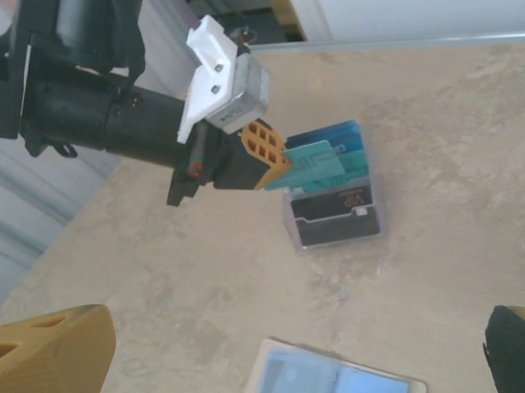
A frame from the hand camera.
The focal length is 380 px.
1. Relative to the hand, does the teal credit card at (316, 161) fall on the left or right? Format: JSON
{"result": "right"}
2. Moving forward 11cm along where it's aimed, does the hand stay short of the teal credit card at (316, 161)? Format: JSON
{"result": true}
